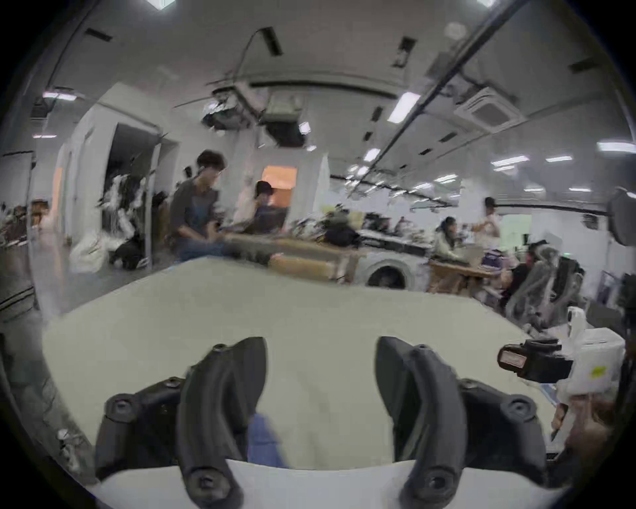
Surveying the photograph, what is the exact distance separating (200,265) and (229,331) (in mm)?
630

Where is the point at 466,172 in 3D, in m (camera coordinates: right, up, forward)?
(5.376, 3.015, 5.031)

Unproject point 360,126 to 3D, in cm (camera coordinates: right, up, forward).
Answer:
(179.1, 541.4, 664.8)

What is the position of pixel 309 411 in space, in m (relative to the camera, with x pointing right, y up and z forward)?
(-0.017, -0.307, 0.289)

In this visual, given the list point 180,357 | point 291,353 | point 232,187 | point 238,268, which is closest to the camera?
point 180,357

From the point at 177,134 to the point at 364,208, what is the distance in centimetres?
754.4

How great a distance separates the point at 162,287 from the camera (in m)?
0.586

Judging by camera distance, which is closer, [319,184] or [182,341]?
[182,341]

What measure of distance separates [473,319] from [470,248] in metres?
0.994

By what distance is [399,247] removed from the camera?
138.0 centimetres

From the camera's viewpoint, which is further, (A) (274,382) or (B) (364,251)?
(B) (364,251)

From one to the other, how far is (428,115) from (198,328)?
25.614ft

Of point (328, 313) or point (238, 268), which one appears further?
point (238, 268)

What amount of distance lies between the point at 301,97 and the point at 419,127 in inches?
182.72

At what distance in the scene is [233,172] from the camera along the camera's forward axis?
5.303 meters

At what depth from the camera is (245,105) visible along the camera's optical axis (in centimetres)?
363.8

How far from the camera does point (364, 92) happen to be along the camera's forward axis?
2.852 metres

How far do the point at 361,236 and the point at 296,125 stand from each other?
462.8cm

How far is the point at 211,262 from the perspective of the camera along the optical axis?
1038 millimetres

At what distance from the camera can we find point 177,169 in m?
3.483

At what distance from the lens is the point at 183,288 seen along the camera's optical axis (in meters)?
0.634

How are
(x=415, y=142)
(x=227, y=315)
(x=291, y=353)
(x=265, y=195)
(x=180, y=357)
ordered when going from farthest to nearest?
(x=415, y=142), (x=265, y=195), (x=227, y=315), (x=291, y=353), (x=180, y=357)

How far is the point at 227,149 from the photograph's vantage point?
5083 mm
